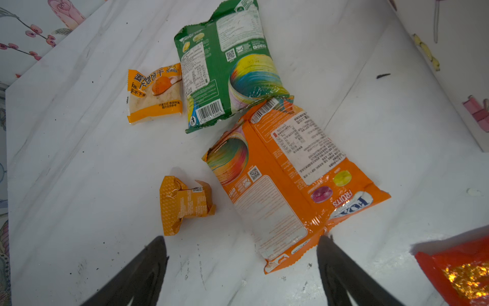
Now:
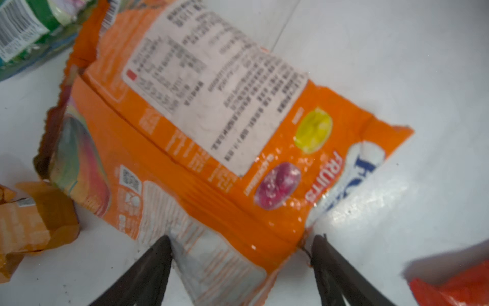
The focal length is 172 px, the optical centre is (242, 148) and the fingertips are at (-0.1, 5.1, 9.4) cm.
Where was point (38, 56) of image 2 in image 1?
[217, 123]
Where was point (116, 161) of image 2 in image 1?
[254, 163]
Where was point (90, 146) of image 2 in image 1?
[245, 153]
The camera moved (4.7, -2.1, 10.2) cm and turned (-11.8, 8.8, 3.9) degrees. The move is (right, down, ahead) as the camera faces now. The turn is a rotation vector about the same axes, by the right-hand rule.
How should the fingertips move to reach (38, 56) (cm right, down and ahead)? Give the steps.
Match in image 1: (217, 123)
Lens distortion: small
Without the rotation = (217, 123) rotated by (11.8, -8.8, -3.9) degrees = (184, 86)
Disparity in x = 184 − 38 = 146 px
Pixels from centre = 184 − 242 = -58 px
Depth = (focal length × move right − pixels from centre × move ahead) ÷ disparity = (172 × 4.7 − (-58) × 10.2) ÷ 146 = (808.4 − (-591.6)) ÷ 146 = 1400 ÷ 146 = 9.6 cm
Right of the camera ≈ -11.4 cm
Down from the camera ≈ -4.8 cm
From the fingertips = (right, down, depth) − fingertips = (-11.4, -4.8, 9.6) − (-0.1, 5.1, 9.4) = (-11.3, -9.9, 0.2) cm
Between the fingers? no
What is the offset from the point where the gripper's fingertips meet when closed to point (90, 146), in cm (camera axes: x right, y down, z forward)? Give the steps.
Match in image 1: (245, 153)
Lens distortion: small
Without the rotation = (245, 153) rotated by (11.8, -8.8, -3.9) degrees = (217, 118)
Disparity in x = 217 − 90 = 127 px
Pixels from centre = 217 − 242 = -25 px
Depth = (focal length × move right − pixels from centre × move ahead) ÷ disparity = (172 × 4.7 − (-25) × 10.2) ÷ 127 = (808.4 − (-255)) ÷ 127 = 1063.4 ÷ 127 = 8.4 cm
Right of the camera = (x − centre x) × depth ÷ focal length = (90 − 242) × 8.4 ÷ 172 = -7.4 cm
Down from the camera = (y − centre y) × depth ÷ focal length = (146 − 148) × 8.4 ÷ 172 = -0.1 cm
From the fingertips = (right, down, depth) − fingertips = (-7.4, -0.1, 8.4) − (-0.1, 5.1, 9.4) = (-7.3, -5.2, -1.0) cm
Between the fingers? no
